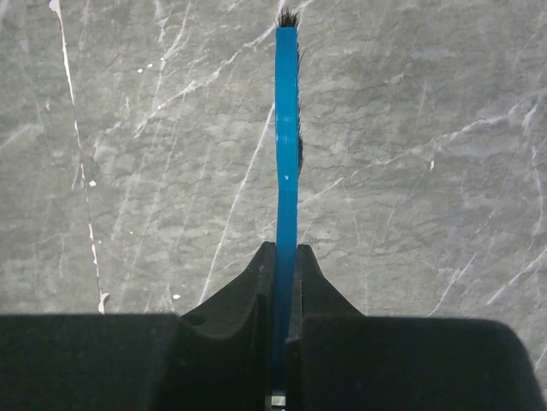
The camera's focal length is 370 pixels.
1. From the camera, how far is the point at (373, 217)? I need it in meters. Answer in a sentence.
The point at (373, 217) has a depth from the camera of 0.352 meters.
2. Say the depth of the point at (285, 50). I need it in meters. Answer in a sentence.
Measured from the camera, the point at (285, 50) is 0.148 meters away.
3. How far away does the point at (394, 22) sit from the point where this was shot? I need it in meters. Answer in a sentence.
The camera depth at the point at (394, 22) is 0.306 meters.
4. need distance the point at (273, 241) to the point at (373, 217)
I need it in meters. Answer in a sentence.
Measured in 3D, the distance from the point at (273, 241) to the point at (373, 217) is 0.100 meters.
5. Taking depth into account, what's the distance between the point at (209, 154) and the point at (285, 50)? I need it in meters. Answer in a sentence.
The point at (209, 154) and the point at (285, 50) are 0.220 meters apart.
